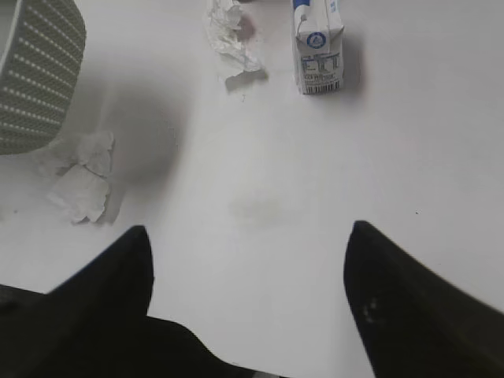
In the pointing direction, the distance still to close between the jaws and the tissue at <81, 192> is 25 centimetres.
With the gripper as reference, the tissue at <81, 192> sits to the left.
